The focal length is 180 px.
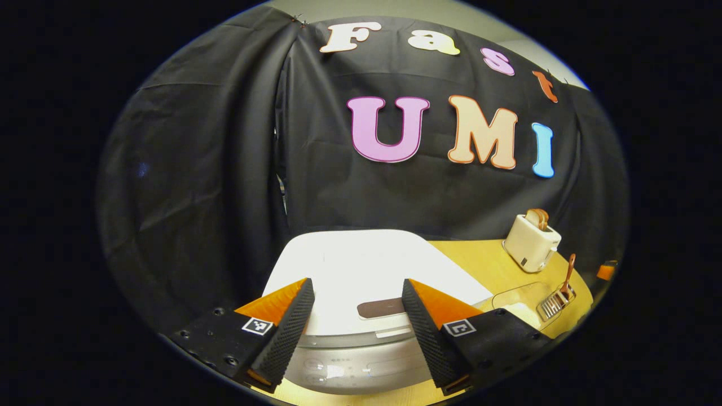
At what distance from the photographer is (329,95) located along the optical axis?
55.9 cm

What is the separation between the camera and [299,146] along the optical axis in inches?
23.97

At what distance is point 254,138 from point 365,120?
0.400 m

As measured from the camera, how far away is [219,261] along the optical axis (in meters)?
0.383

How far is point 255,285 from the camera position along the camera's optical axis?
0.563 m

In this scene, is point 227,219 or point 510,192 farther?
point 510,192

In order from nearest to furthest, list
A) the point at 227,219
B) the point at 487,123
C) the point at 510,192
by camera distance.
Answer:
the point at 227,219, the point at 487,123, the point at 510,192

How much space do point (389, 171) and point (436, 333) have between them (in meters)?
0.623

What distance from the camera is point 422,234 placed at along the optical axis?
2.353ft

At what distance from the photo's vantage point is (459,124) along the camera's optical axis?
0.512 metres

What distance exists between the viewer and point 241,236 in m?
0.512

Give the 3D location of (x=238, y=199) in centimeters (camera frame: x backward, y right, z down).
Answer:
(-49.1, -39.1, -2.8)

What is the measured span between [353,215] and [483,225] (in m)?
0.579

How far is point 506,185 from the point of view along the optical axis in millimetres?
571

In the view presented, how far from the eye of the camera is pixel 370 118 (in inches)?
22.87

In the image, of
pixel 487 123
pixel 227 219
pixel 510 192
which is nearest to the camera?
pixel 227 219

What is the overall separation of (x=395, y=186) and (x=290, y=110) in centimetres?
52.1

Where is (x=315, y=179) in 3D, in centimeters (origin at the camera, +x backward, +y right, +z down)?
(-66.0, -16.6, -12.0)

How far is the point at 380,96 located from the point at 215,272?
0.851 m

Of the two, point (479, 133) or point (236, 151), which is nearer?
point (236, 151)

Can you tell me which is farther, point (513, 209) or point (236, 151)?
point (513, 209)

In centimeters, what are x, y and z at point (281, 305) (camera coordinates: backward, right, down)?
(-9.3, -5.1, 7.3)

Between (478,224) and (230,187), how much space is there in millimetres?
954
